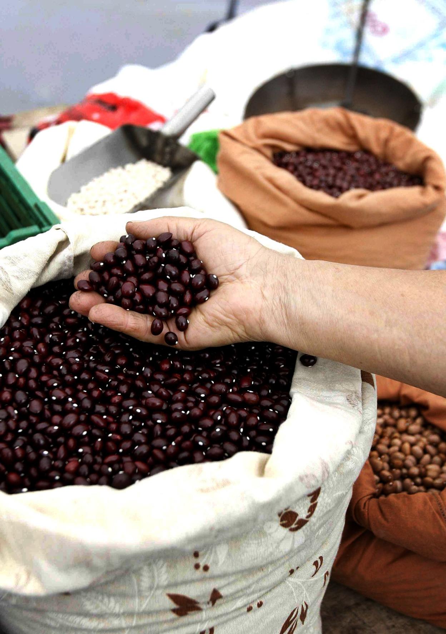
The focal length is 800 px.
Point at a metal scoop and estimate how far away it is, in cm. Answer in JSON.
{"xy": [132, 151], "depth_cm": 111.4}
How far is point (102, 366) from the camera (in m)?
0.780
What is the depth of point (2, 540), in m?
0.678
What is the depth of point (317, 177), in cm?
110.3
